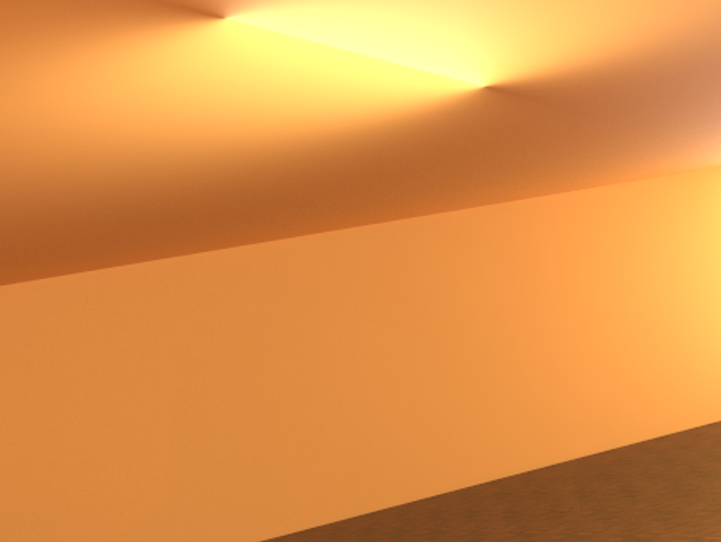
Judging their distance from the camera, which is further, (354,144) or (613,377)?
(613,377)

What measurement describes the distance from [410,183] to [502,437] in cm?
235

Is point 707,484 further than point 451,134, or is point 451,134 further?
point 707,484

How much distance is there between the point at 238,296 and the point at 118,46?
195 inches

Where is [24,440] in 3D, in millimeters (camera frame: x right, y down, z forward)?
(-1843, 926, 7689)

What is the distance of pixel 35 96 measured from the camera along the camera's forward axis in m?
3.72

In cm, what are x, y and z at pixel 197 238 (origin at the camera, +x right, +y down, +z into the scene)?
(-88, -18, 754)

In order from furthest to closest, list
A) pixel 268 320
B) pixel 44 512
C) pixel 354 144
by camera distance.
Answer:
pixel 268 320, pixel 44 512, pixel 354 144

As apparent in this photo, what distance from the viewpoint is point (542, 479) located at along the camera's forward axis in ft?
26.8

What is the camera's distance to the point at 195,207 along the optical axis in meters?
6.36

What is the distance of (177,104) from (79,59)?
2.47ft

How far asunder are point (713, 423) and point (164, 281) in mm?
3887

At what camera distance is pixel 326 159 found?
5.82 m

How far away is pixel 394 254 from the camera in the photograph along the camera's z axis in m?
8.75

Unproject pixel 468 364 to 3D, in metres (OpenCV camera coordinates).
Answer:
(0.68, 0.59, 8.83)

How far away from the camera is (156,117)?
4.29 m

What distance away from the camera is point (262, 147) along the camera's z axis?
5.20m

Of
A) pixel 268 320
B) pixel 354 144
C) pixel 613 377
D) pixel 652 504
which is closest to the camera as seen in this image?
pixel 354 144

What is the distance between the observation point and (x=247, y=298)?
832 cm

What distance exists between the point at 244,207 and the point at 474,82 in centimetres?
214

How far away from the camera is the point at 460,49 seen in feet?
13.9

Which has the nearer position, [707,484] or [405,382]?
[707,484]

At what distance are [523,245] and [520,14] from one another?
522 cm
